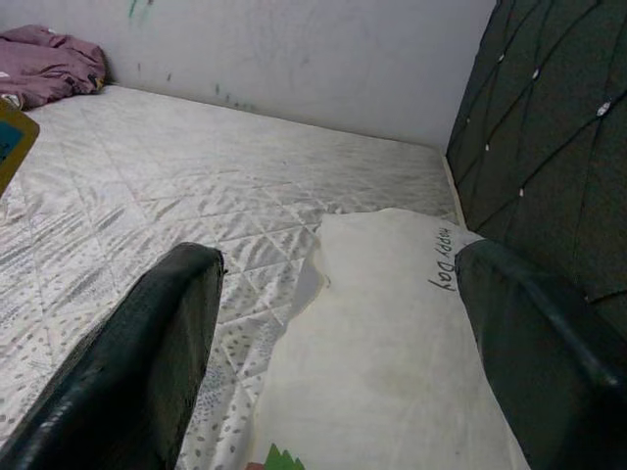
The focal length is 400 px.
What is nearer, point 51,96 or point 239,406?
point 239,406

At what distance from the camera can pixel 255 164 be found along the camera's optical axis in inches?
40.88

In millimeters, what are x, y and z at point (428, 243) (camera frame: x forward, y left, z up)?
(524, -151, -17)

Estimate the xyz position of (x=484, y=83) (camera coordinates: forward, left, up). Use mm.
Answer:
(1020, -438, 377)

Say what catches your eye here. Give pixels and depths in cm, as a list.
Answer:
- pillow (392, 334): 38.3 cm

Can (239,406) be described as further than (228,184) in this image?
No

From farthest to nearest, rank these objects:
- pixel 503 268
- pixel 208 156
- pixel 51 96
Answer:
pixel 51 96 > pixel 208 156 > pixel 503 268

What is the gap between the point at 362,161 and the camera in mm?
1154

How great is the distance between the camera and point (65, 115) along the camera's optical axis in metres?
1.152

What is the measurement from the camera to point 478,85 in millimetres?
1074

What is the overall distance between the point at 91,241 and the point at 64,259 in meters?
0.058

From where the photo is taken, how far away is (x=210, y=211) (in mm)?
819

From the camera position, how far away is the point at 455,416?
0.316m

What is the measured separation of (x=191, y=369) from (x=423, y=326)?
1.125 ft

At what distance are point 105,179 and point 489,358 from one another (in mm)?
937

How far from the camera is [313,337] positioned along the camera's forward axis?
0.405m

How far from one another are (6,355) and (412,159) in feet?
3.488

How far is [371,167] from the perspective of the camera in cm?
112.0
